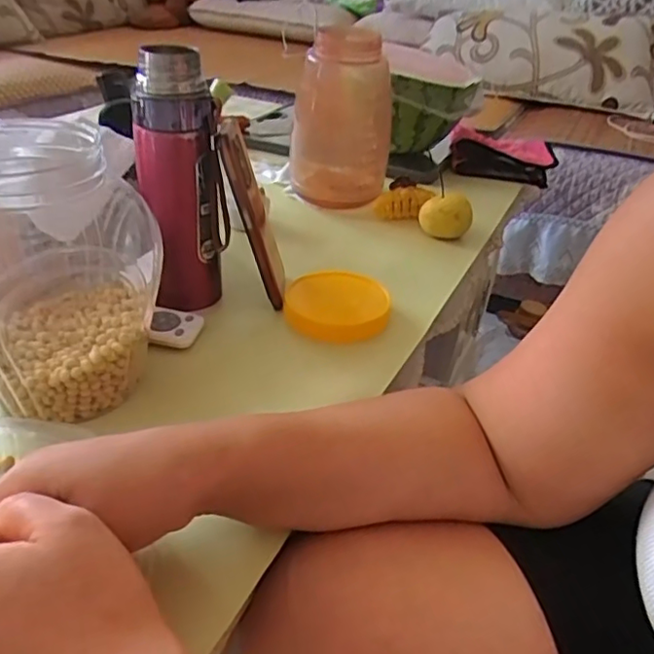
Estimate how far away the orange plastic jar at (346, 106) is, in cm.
78.0
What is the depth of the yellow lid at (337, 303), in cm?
56.3
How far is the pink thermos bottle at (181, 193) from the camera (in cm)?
52.9
